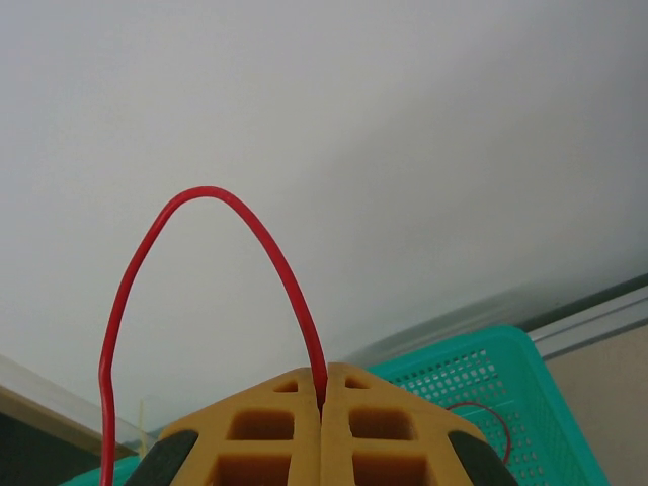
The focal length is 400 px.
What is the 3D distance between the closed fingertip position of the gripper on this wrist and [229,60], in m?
0.331

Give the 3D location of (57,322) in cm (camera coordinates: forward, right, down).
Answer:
(54.1, -36.1, 11.2)

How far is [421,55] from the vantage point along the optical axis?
356 millimetres

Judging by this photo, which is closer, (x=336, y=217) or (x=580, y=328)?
(x=336, y=217)

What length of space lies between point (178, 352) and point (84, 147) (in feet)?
1.068

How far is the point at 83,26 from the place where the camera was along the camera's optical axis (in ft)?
1.075

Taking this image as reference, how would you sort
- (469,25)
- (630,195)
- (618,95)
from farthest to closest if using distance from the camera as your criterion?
(630,195) > (618,95) > (469,25)

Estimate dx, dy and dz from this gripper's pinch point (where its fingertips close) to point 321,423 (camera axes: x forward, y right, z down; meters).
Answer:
(-0.027, -0.001, -0.003)

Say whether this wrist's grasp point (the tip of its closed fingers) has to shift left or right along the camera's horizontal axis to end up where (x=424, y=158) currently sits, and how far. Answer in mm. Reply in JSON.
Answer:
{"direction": "right", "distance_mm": 107}

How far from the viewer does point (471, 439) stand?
0.062 m

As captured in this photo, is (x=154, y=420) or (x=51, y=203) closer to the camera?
(x=51, y=203)

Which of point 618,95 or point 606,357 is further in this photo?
point 606,357

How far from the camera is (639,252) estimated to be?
0.518 m

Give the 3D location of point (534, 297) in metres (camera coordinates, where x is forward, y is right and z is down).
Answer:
(0.556, 0.298, 0.079)

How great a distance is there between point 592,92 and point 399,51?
199 mm

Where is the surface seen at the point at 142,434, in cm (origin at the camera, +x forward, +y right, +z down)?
(73.2, -33.2, 35.9)

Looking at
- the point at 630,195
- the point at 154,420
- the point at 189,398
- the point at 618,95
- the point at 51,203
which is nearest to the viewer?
the point at 618,95

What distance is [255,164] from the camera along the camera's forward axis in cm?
41.0

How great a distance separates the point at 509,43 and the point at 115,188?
40.9 centimetres

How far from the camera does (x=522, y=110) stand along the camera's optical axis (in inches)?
15.42

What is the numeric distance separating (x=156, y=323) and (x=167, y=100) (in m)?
0.314

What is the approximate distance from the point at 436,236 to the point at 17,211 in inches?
18.63

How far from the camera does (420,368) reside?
1.554 ft

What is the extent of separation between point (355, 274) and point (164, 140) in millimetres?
272

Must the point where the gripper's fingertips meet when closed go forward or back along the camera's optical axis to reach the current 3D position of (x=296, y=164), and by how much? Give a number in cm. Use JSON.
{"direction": "forward", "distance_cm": 31.8}

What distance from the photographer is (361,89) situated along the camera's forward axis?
0.371 m

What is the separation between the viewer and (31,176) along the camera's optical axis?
0.407 metres
